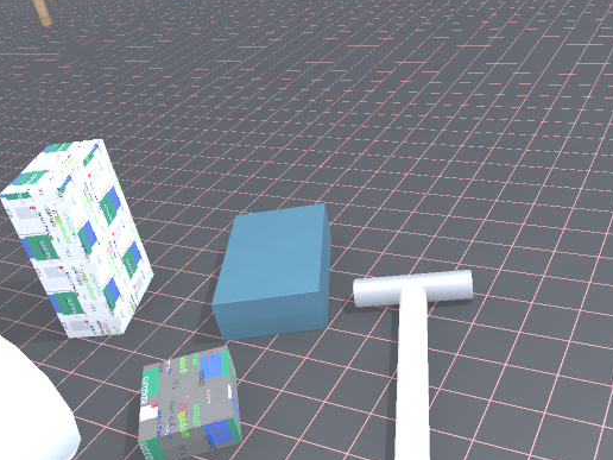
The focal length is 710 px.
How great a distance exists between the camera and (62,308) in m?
0.706

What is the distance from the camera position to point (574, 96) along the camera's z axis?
98.7 centimetres

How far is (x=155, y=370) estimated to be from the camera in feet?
2.001

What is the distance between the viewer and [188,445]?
55.2cm

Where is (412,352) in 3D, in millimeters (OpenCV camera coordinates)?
(87, 100, 572)

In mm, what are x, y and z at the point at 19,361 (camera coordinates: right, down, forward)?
(-130, 60, 327)

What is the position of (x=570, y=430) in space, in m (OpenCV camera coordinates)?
(0.193, 0.147, 0.505)

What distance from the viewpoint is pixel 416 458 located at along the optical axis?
0.482 m

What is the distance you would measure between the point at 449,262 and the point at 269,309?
0.193m

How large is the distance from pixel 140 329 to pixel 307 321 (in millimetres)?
177

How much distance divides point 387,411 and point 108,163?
37.4 cm

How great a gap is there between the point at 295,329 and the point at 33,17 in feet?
6.010

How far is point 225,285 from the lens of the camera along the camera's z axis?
0.672 metres

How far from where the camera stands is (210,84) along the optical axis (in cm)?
132.5

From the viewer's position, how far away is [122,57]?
1.595 metres

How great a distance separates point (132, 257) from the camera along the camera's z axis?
752 millimetres
